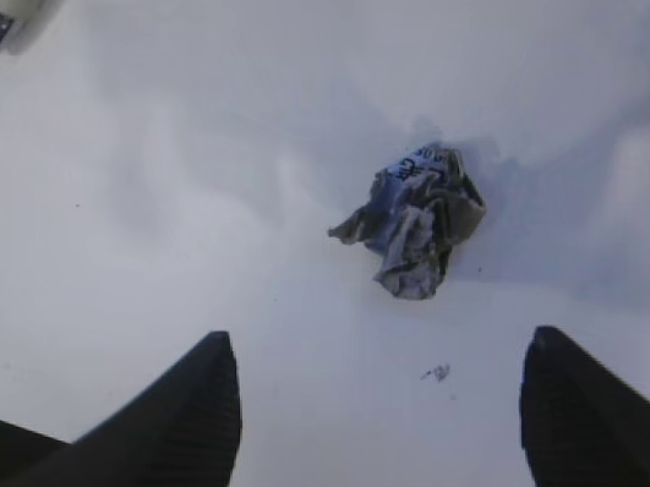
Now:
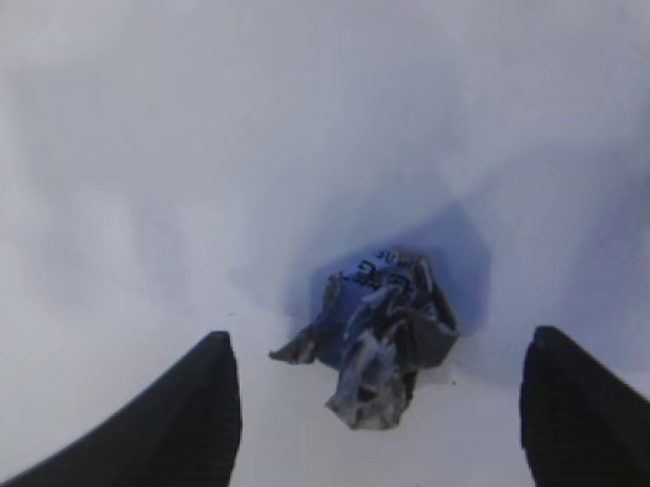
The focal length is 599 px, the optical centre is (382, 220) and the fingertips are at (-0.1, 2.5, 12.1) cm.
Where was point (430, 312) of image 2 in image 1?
[461, 193]
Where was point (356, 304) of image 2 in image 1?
[400, 189]
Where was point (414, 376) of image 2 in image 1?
[447, 254]
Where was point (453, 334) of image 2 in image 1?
[481, 209]
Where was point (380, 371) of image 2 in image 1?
[421, 232]
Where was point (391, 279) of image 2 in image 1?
[429, 169]
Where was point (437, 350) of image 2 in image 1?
[468, 224]
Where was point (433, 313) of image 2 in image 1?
[465, 194]
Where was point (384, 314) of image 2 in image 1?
[423, 194]
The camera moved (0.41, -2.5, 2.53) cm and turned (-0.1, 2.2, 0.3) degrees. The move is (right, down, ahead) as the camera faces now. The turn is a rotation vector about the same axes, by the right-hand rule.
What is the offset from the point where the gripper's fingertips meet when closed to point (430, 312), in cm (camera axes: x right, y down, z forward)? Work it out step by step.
In image 1: (461, 193)
Lens distortion: small
Without the rotation = (461, 193) rotated by (0.1, -2.2, -0.3) degrees = (438, 192)
Disparity in y = 192 - 312 = -120 px
Pixels from centre = 192 - 220 = -28 px
Depth = (focal length * move down - pixels from centre * move ahead) / disparity = (599 * (-2.5) - (-28) * 2.53) / (-120) = (-1497.5 - (-70.84)) / (-120) = -1426.66 / (-120) = 11.9 cm
Right of the camera = (x - centre x) * depth / focal length = (430 - 382) * 11.9 / 599 = 1.0 cm
Down from the camera = (y - centre y) * depth / focal length = (312 - 220) * 11.9 / 599 = 1.8 cm
Offset = (right, down, depth) - fingertips = (1.0, 1.8, 11.9) - (-0.1, 2.5, 12.1) = (1.1, -0.7, -0.2) cm
Would the fingertips close on that exact spot? yes
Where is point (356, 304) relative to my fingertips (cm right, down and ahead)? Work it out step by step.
In image 1: (400, 189)
Lens distortion: small
Without the rotation = (400, 189) rotated by (0.1, -2.2, -0.3) degrees = (377, 188)
Disparity in y = 188 - 304 = -116 px
Pixels from centre = 188 - 220 = -32 px
Depth = (focal length * move down - pixels from centre * move ahead) / disparity = (599 * (-2.5) - (-32) * 2.53) / (-116) = (-1497.5 - (-80.96)) / (-116) = -1416.54 / (-116) = 12.2 cm
Right of the camera = (x - centre x) * depth / focal length = (356 - 382) * 12.2 / 599 = -0.5 cm
Down from the camera = (y - centre y) * depth / focal length = (304 - 220) * 12.2 / 599 = 1.7 cm
Offset = (right, down, depth) - fingertips = (-0.5, 1.7, 12.2) - (-0.1, 2.5, 12.1) = (-0.4, -0.8, 0.1) cm
Would the fingertips close on that exact spot? yes
